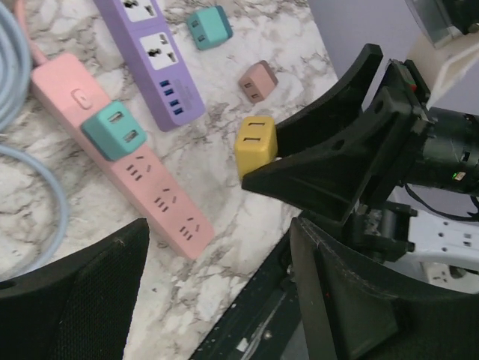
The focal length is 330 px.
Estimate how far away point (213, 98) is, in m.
0.42
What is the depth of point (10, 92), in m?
0.24
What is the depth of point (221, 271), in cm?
40.5
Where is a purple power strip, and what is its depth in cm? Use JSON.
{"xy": [133, 16], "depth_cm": 31.8}
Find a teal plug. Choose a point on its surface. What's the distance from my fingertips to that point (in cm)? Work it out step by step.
Where the fingertips would meet: pixel (219, 224), depth ≈ 14.9 cm
Teal plug: pixel (111, 129), depth ≈ 25.1 cm
Ahead = object depth - fingertip depth = 25.1 - 14.9 = 10.2 cm
Right of the fingertips ≈ -8.8 cm
Down from the fingertips ≈ -6.1 cm
Straight-line distance = √(ahead² + right² + down²) = √(10.2² + (-8.8)² + (-6.1)²) = 14.8 cm
